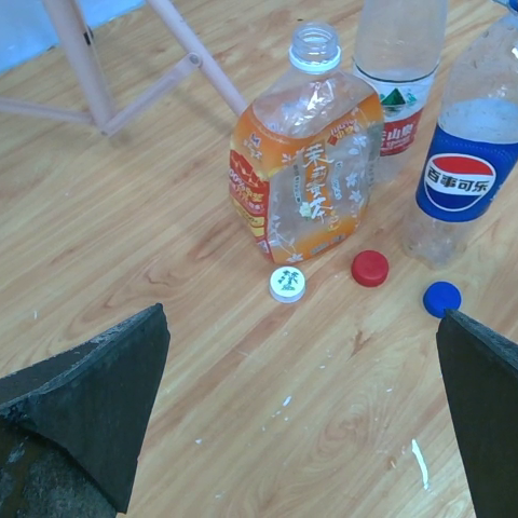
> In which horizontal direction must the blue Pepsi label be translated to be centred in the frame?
Left.
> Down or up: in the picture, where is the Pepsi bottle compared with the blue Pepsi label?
Up.
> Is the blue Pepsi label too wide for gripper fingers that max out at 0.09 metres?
No.
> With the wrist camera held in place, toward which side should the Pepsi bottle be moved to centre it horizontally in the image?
Left.
